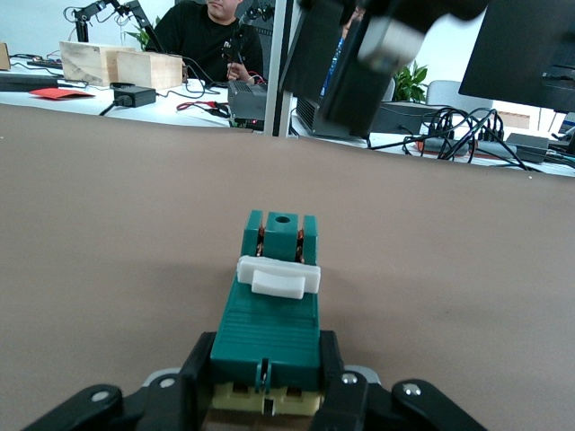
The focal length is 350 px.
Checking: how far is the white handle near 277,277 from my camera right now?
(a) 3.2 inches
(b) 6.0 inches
(b) 6.0 inches
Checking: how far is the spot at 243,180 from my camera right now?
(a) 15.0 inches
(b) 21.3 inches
(a) 15.0 inches
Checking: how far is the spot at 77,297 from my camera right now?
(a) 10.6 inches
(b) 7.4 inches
(b) 7.4 inches
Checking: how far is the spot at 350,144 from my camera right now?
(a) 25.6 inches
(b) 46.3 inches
(a) 25.6 inches
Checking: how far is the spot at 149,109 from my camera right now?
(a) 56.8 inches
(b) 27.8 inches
(b) 27.8 inches
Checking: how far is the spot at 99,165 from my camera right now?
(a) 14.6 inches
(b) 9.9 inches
(a) 14.6 inches
